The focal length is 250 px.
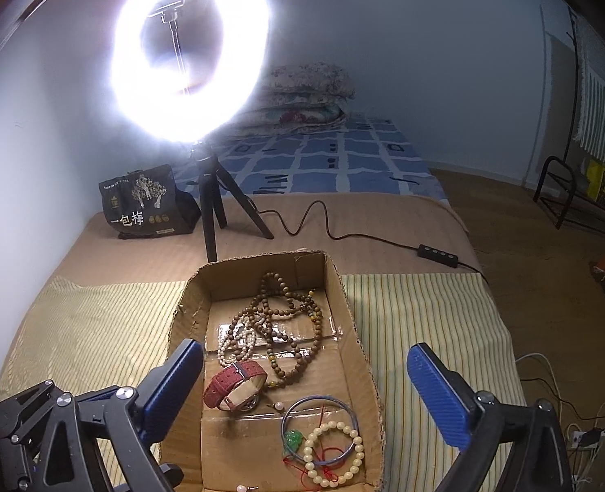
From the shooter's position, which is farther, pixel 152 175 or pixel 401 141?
pixel 401 141

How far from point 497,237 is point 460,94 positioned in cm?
95.0

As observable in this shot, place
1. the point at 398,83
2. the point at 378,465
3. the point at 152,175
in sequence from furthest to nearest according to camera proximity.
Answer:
the point at 398,83, the point at 152,175, the point at 378,465

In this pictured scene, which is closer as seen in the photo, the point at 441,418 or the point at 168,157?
the point at 441,418

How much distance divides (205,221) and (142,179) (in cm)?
20.2

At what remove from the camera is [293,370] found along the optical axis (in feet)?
0.76

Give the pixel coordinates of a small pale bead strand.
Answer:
(237,346)

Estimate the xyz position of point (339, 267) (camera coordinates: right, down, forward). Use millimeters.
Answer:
(55, 31, 367)

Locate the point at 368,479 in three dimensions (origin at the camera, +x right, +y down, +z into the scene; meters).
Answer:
(0.056, 0.189, 0.132)

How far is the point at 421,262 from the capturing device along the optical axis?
1.184 ft

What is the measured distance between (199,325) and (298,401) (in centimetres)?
14.7

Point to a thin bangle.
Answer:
(355, 425)

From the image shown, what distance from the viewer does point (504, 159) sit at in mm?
1305

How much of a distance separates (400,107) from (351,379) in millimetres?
1567

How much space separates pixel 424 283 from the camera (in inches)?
12.57

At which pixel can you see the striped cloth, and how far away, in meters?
(431, 324), 0.267 meters

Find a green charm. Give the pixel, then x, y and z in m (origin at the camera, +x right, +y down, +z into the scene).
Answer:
(293, 439), at (-0.008, 0.174, 0.178)

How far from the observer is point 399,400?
20.4cm

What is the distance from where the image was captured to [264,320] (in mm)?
288

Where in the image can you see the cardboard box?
(357,336)

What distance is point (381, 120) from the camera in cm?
124.4

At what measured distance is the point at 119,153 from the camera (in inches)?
26.65
